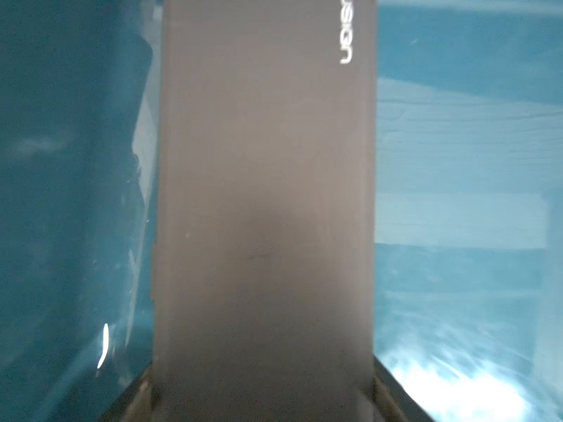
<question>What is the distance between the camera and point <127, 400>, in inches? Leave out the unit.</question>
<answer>2.4</answer>
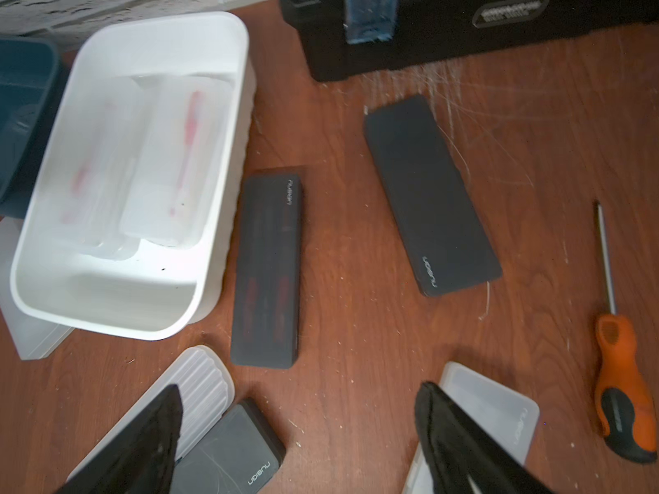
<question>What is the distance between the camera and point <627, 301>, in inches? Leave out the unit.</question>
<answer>11.1</answer>
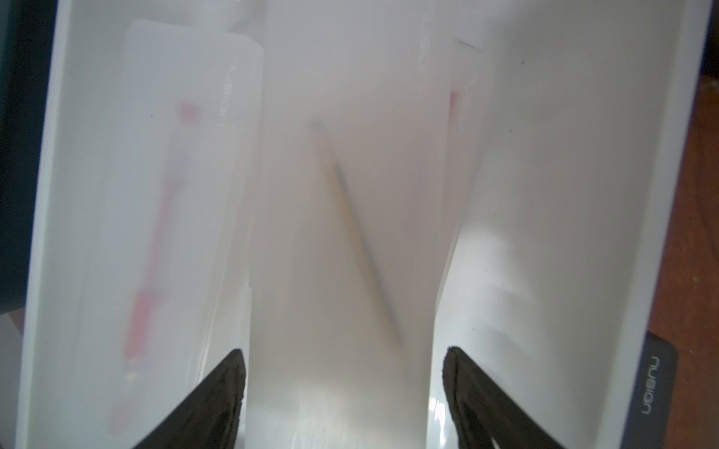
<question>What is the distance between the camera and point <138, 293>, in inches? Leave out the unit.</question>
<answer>5.8</answer>
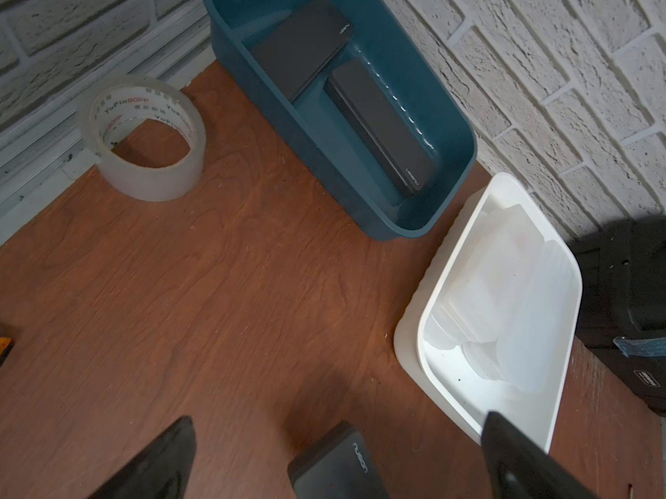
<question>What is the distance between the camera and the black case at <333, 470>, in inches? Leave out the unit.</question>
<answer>9.9</answer>
